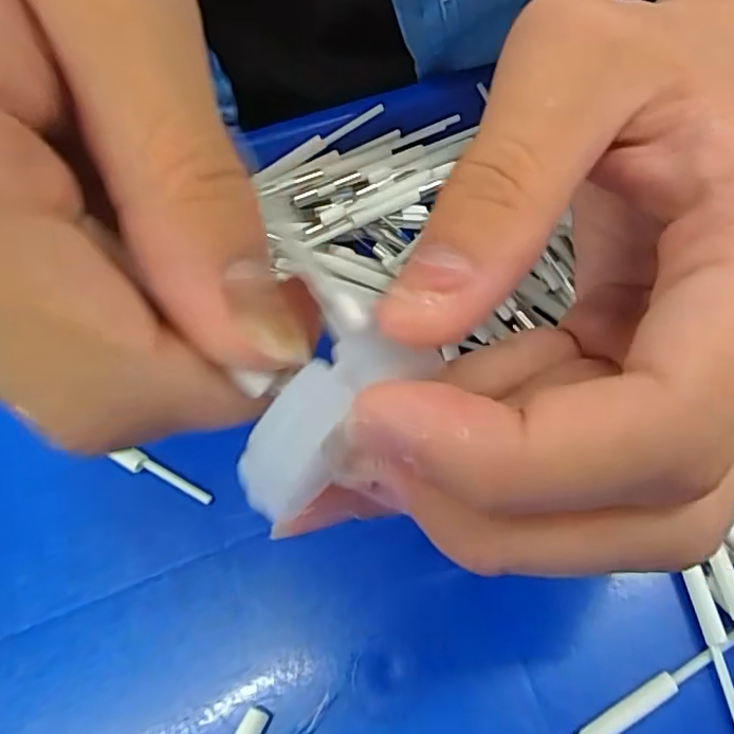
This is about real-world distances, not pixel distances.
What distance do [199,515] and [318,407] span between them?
10.5 cm

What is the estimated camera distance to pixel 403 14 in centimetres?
16.8

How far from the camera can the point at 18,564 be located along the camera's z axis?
189 mm

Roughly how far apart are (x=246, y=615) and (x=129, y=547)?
0.038 meters

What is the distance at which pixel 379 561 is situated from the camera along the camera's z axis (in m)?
0.174

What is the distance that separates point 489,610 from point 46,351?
12.3 cm

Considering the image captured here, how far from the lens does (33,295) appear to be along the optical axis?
0.283 ft

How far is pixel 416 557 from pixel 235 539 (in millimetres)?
49

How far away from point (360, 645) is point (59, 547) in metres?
0.086

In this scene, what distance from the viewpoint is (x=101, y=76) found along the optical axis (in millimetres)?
97

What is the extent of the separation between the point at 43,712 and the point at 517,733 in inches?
4.43

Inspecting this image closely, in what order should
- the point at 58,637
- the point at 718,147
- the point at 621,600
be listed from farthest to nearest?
the point at 58,637 → the point at 621,600 → the point at 718,147

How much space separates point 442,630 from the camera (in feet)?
0.538

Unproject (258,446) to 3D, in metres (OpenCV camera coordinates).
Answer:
(-0.015, 0.011, 0.098)

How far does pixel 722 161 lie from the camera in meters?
0.093

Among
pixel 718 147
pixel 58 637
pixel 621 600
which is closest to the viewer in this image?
pixel 718 147

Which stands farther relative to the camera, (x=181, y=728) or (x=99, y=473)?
(x=99, y=473)

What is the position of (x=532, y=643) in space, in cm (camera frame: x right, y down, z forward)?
(4.1, 6.7, 15.8)

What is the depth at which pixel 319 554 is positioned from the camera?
0.177 metres

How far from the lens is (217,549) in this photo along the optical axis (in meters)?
0.181

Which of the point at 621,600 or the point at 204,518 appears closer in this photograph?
the point at 621,600

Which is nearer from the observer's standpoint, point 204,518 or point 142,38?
point 142,38

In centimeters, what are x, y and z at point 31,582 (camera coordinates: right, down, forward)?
(-8.6, 5.5, 18.6)
